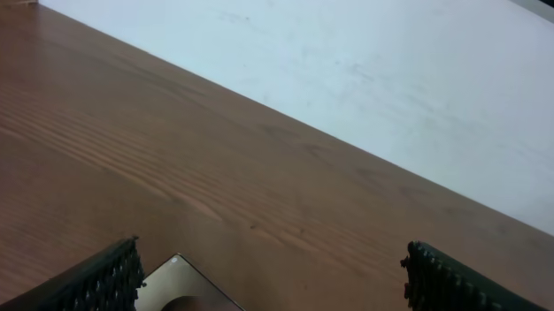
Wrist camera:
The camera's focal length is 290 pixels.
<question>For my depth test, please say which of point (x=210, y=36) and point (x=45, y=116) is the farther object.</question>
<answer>point (x=210, y=36)</answer>
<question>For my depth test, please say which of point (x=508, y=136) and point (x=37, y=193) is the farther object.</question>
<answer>point (x=508, y=136)</answer>
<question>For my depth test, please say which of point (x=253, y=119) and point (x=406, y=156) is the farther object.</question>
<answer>point (x=406, y=156)</answer>
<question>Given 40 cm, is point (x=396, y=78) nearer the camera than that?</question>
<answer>No</answer>
